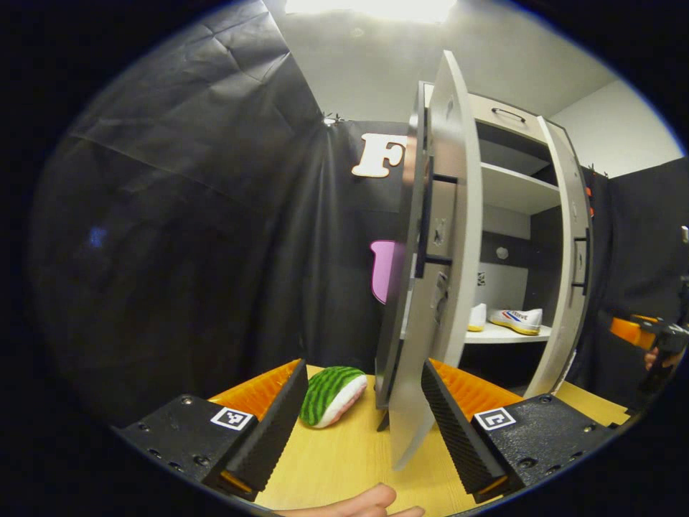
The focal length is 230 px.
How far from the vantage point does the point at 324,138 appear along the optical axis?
3.512 ft

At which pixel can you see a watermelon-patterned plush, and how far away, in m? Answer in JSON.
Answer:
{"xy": [332, 395], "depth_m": 0.495}

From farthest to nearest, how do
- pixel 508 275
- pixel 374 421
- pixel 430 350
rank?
pixel 508 275, pixel 374 421, pixel 430 350

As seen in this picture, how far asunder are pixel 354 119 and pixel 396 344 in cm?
130.6

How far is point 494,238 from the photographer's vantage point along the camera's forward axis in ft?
2.156

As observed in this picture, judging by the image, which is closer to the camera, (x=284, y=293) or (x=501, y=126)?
(x=501, y=126)

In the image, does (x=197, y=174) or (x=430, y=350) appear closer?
(x=430, y=350)

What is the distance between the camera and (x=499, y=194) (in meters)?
0.542

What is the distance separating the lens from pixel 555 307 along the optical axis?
43.0 centimetres

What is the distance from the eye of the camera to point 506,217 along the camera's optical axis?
2.132 feet

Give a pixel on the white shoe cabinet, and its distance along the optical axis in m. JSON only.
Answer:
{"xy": [517, 190], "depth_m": 0.483}

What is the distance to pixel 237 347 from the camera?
1.863ft

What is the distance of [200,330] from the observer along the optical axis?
42.0 cm

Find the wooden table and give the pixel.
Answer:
(336, 459)

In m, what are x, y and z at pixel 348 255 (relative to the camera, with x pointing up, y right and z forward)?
(0.016, 0.017, 1.003)

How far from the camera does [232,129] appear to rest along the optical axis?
41.3cm

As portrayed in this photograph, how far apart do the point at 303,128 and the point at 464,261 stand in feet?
3.054

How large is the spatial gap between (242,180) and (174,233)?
10.20 inches

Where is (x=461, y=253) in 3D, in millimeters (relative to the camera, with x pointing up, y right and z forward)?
(6, 103, 183)

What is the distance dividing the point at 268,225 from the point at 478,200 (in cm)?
65.1
